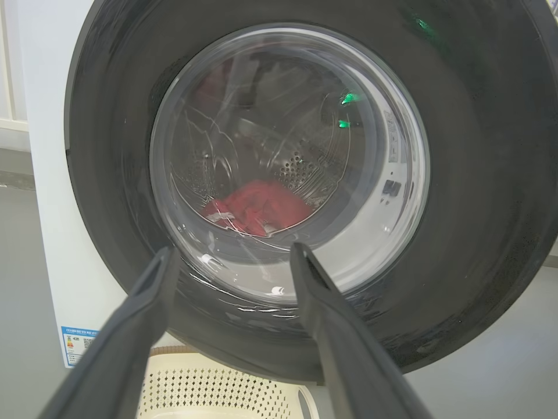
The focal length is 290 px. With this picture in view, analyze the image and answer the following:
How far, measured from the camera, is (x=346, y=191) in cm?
42.2

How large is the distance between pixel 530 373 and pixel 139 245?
1.019 m

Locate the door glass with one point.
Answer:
(257, 206)

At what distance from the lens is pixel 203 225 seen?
431 mm

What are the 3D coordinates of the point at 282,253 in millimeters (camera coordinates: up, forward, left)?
(-68, 442, -4)

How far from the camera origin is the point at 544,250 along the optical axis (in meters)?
0.244

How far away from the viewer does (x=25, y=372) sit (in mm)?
438

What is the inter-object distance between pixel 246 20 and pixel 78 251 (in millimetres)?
358

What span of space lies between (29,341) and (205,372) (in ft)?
1.191

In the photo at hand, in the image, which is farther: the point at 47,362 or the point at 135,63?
the point at 47,362

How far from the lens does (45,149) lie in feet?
0.954

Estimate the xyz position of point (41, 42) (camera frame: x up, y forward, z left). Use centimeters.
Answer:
(16.8, 24.3, 23.6)

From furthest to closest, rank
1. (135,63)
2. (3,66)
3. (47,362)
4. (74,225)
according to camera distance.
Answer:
1. (3,66)
2. (47,362)
3. (74,225)
4. (135,63)

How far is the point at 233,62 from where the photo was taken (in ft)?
1.024

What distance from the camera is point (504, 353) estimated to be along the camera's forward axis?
33.15 inches

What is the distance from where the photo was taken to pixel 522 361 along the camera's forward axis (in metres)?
0.827

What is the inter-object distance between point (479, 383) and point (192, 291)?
751mm

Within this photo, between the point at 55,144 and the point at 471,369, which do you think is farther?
the point at 471,369
